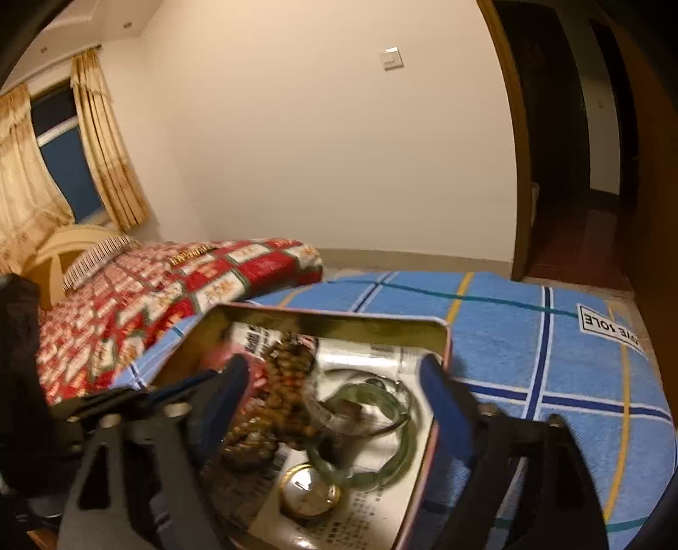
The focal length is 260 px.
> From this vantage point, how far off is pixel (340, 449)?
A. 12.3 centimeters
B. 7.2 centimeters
A
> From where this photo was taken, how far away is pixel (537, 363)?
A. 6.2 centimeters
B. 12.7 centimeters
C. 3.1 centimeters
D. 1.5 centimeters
B
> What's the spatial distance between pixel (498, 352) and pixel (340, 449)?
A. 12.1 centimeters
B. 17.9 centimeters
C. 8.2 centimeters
A
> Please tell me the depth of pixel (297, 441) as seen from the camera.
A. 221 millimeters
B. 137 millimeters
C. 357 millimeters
B
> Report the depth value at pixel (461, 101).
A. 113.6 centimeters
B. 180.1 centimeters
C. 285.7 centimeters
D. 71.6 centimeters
D
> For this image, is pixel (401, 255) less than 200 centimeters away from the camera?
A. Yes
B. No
A
